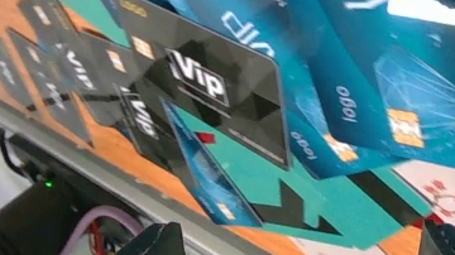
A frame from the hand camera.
To stop the dark grey VIP card near (210, 76) from being pushed sideways into the black card near (42, 10), which side of the dark grey VIP card near (210, 76) should a stopper go on, right or left, as the camera sees it? Answer: left
Suppose the robot is aiming for the dark grey VIP card near (210, 76) but is positioned above the black card near (42, 10) by mistake. To fix this, should it move left or right? Answer: right
